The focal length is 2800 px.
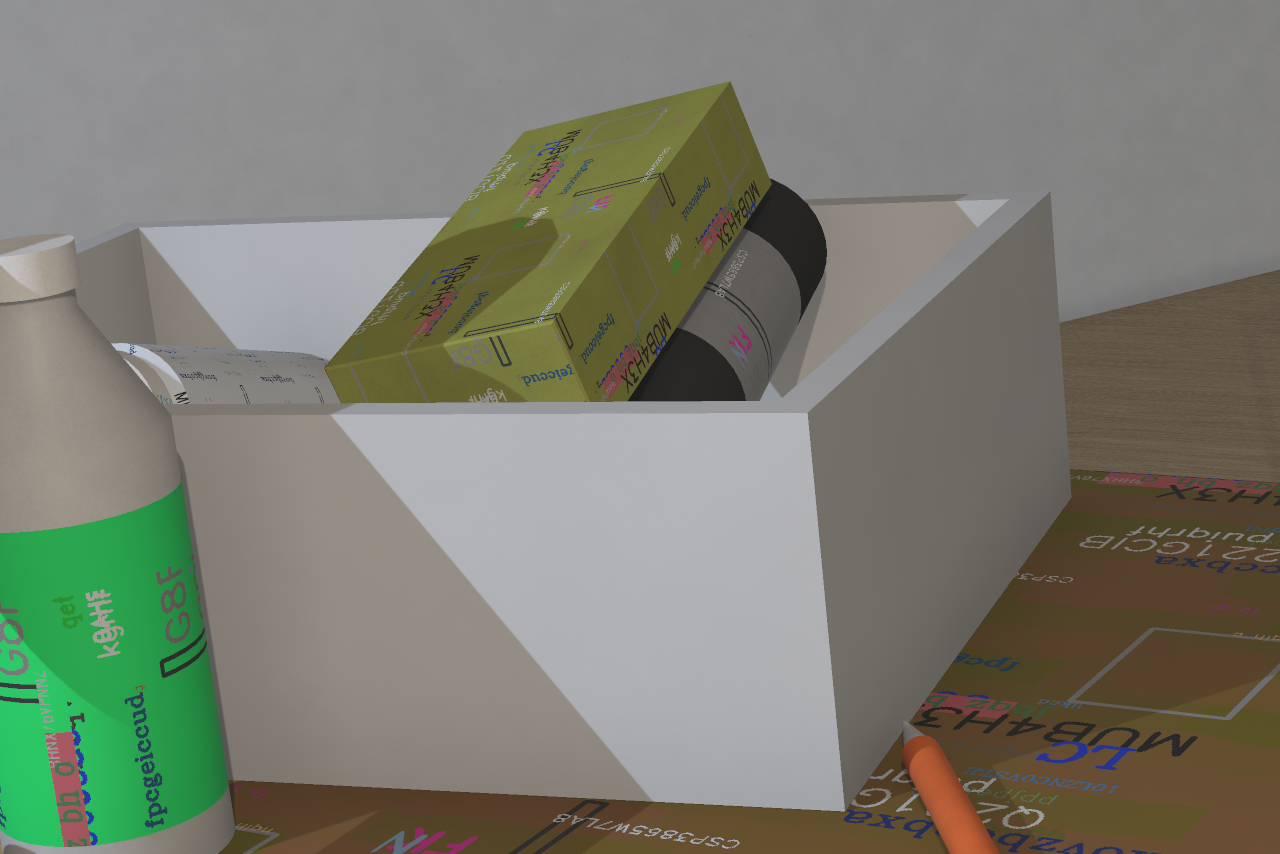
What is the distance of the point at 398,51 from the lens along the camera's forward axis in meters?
3.527

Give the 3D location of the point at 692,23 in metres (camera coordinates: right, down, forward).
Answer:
(0.070, -0.534, 3.715)

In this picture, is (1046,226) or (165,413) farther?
(1046,226)

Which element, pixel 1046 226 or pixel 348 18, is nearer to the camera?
pixel 1046 226

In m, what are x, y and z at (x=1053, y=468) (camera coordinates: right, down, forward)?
(0.155, 0.016, 1.052)

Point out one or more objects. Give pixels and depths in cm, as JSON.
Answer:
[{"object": "box", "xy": [565, 261], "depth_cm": 90.4}]

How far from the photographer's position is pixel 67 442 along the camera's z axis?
0.781m

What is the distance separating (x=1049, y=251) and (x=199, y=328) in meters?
0.366

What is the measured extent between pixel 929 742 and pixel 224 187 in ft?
8.930

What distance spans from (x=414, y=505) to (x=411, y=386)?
70 mm

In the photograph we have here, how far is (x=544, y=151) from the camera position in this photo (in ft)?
3.317

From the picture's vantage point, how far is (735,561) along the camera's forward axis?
801 millimetres

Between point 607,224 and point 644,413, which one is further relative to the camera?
point 607,224

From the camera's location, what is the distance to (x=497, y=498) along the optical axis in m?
0.824

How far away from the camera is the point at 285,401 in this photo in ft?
3.600

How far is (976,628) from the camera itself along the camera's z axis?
94.8 centimetres

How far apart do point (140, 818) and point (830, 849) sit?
19.9cm

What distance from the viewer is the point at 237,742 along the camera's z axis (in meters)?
0.882
